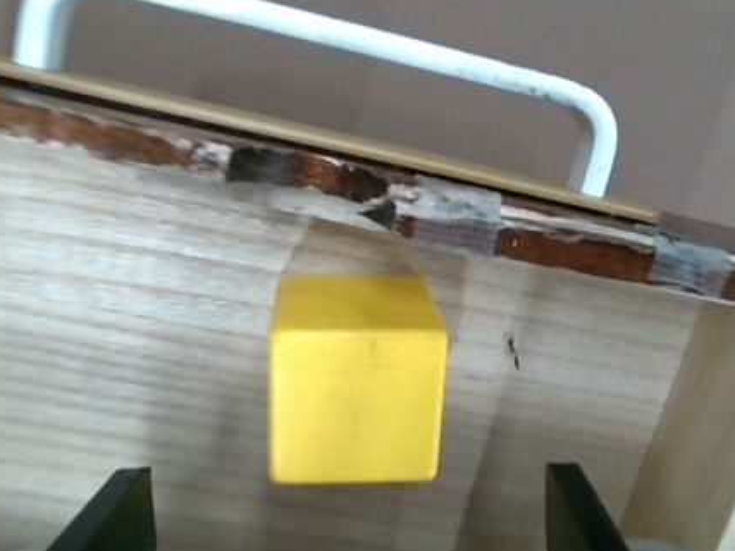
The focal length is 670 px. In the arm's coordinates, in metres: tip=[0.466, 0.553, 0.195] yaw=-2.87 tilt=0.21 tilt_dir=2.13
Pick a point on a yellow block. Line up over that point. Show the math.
Yellow block: at (357, 377)
Spot straight below the gripper: (350, 436)
Gap right in the picture: about 0.003 m
Gap up in the picture: about 0.018 m
Picture right, in the arm's axes = (cos(yaw), sin(yaw)) = (cos(-2.87), sin(-2.87)) = (-0.963, -0.268)
Picture up, in the arm's axes = (-sin(yaw), cos(yaw)) = (0.268, -0.963)
Move = gap right * picture right + gap up * picture up = 0.003 * (-0.963, -0.268) + 0.018 * (0.268, -0.963) = (0.002, -0.018) m
Goal = tip + move = (0.466, 0.553) + (0.002, -0.018) = (0.468, 0.535) m
Distance to move = sqrt(0.002^2 + (-0.018)^2) = 0.018 m
Lined up before moving (within 0.02 m)? 0.018 < 0.02, so yes
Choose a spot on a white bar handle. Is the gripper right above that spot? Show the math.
White bar handle: at (322, 37)
Spot straight below the gripper: (350, 436)
Gap right in the picture: about -0.004 m
Gap up in the picture: about 0.103 m
Picture right, in the arm's axes = (cos(yaw), sin(yaw)) = (cos(-2.87), sin(-2.87)) = (-0.963, -0.268)
Picture up, in the arm's axes = (-sin(yaw), cos(yaw)) = (0.268, -0.963)
Move = gap right * picture right + gap up * picture up = -0.004 * (-0.963, -0.268) + 0.103 * (0.268, -0.963) = (0.031, -0.098) m
Goal = tip + move = (0.466, 0.553) + (0.031, -0.098) = (0.497, 0.455) m
Distance to move = sqrt(0.031^2 + (-0.098)^2) = 0.103 m
Lined up (within 0.02 m)? 0.103 >= 0.02, so no
